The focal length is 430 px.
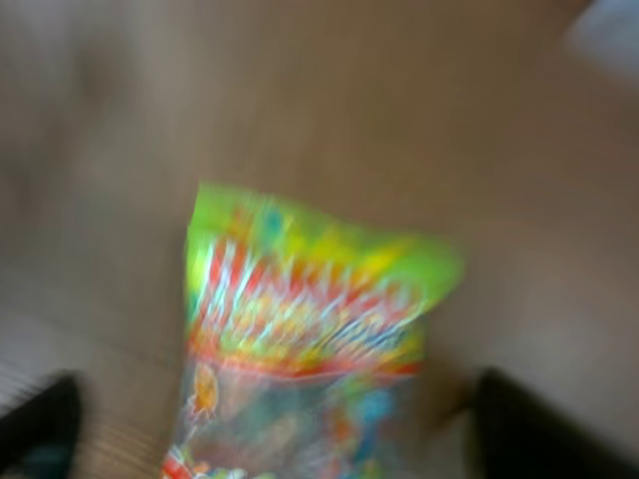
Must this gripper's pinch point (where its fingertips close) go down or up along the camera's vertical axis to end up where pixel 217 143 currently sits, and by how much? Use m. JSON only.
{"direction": "up", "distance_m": 0.087}

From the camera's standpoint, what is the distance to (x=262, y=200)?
0.787 ft

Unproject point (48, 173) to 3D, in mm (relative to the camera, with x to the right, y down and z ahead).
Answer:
(-147, -36, 221)

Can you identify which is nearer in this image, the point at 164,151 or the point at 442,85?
the point at 164,151

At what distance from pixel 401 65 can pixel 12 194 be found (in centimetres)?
22.5

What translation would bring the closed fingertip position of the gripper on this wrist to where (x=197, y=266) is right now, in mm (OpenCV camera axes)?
(-54, -20, 126)

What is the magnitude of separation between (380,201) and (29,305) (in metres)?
0.20

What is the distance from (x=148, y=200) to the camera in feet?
0.76

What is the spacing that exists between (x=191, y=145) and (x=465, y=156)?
155mm

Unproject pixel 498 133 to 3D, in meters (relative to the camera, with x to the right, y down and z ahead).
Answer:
(0.102, -0.061, 0.257)

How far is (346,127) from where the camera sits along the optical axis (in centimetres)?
24.4

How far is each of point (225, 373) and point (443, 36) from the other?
0.722ft

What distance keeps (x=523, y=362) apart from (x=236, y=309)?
17.9 centimetres

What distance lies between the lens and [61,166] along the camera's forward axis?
222mm

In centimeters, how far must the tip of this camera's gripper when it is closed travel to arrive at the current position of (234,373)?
12.9

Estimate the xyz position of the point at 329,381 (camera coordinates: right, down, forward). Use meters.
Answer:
(0.005, 0.083, 0.253)

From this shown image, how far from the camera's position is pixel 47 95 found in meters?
0.22

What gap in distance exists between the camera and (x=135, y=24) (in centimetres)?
22.2

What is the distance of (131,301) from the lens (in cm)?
23.3

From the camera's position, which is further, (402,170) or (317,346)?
(402,170)

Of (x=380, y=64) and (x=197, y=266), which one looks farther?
(x=380, y=64)

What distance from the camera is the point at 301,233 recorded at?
23.7 centimetres

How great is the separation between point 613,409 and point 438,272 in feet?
0.47

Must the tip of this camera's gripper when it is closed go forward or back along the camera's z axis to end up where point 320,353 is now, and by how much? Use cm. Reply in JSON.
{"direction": "forward", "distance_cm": 13.0}

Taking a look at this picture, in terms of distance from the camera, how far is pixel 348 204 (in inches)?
9.74
